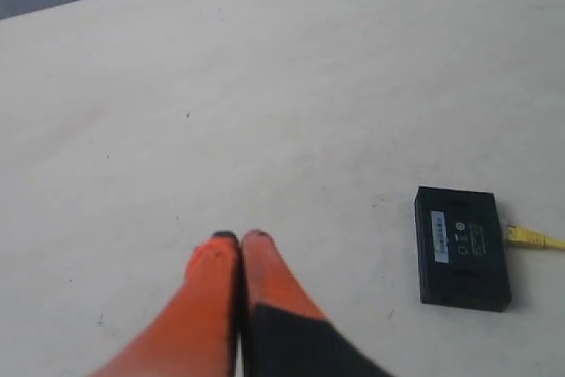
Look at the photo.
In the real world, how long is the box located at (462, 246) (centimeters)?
8.4 centimetres
